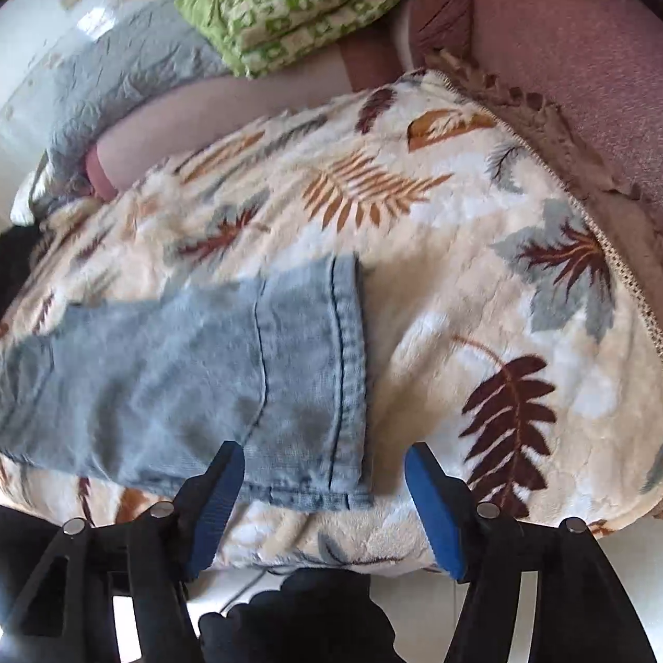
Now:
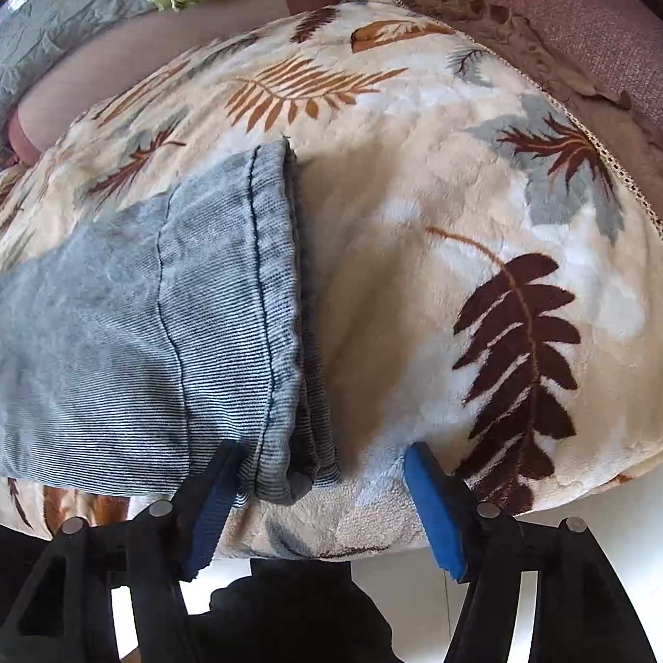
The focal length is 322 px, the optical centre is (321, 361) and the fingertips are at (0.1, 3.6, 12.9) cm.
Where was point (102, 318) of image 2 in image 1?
[204, 363]
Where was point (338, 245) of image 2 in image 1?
[391, 344]
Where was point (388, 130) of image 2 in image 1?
[433, 243]
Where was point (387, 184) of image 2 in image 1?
[428, 298]
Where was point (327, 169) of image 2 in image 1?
[385, 278]
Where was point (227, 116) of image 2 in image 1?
[304, 209]
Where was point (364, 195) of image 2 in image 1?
[411, 305]
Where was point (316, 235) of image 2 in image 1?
[376, 333]
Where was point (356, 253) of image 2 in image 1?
[402, 353]
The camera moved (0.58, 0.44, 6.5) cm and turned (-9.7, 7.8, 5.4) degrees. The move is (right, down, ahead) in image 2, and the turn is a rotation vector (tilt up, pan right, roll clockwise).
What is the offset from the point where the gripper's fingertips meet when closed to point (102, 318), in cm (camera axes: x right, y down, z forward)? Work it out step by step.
In image 1: (204, 363)
Lens distortion: too large to triangulate
Depth: about 14.3 cm
Right of the camera: about -11.8 cm
Down from the camera: about -2.3 cm
Offset = (right, down, depth) - fingertips = (-11.8, -2.3, 14.3) - (0.1, 3.6, 12.9) = (-11.9, -5.9, 1.4) cm
Between the fingers? no
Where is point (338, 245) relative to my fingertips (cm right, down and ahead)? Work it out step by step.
In image 1: (391, 344)
Lens distortion: too large to triangulate
Depth: about 13.8 cm
Right of the camera: about 0.8 cm
Down from the camera: about -5.2 cm
Offset = (right, down, depth) - fingertips = (0.8, -5.2, 13.8) - (0.1, 3.6, 12.9) = (0.7, -8.8, 0.9) cm
Between the fingers? no
